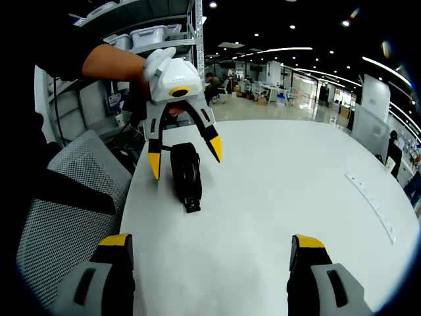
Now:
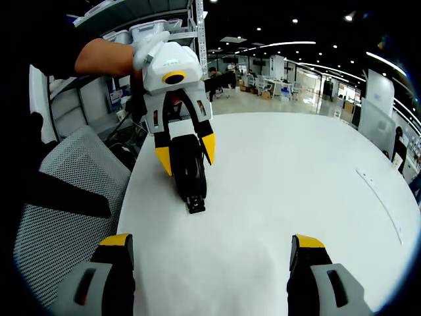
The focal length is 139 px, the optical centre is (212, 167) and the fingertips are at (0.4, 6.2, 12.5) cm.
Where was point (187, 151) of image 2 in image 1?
[185, 157]
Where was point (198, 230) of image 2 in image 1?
[196, 230]
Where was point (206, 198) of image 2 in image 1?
[201, 199]
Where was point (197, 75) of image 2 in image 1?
[199, 89]
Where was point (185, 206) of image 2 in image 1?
[183, 206]
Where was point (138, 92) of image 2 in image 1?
[140, 99]
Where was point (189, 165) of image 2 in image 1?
[186, 170]
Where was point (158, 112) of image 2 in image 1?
[156, 120]
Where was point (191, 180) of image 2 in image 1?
[189, 183]
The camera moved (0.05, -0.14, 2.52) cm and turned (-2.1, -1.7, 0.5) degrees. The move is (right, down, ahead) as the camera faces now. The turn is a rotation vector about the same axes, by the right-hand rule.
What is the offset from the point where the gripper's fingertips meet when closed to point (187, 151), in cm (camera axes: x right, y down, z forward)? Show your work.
Same point in image 1: (185, 157)
Lens distortion: small
Corrected for the turn = (185, 157) rotated by (2.1, 1.7, -0.5) degrees = (189, 152)
Parallax in x = 189 − 187 = 2 px, too small to triangulate
Depth by eye ≈ 19.3 cm
Right of the camera = (x − centre x) × depth / focal length = (187 − 212) × 19.3 / 139 = -3.5 cm
Down from the camera = (y − centre y) × depth / focal length = (151 − 167) × 19.3 / 139 = -2.2 cm
Offset = (right, down, depth) − fingertips = (-3.5, -2.2, 19.3) − (0.4, 6.2, 12.5) = (-3.9, -8.4, 6.8) cm
Would closing now pinch that exact spot? no
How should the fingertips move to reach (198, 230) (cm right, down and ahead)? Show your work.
Same point in image 1: (196, 230)
Lens distortion: small
Corrected for the turn = (196, 230) rotated by (2.1, 1.7, -0.5) degrees = (201, 224)
Parallax in y = 224 − 230 = -6 px, too small to triangulate
Depth by eye ≈ 17.3 cm
Right of the camera ≈ -1.7 cm
Down from the camera ≈ 8.5 cm
Offset = (right, down, depth) − fingertips = (-1.7, 8.5, 17.3) − (0.4, 6.2, 12.5) = (-2.1, 2.3, 4.8) cm
Would closing now pinch that exact spot? no
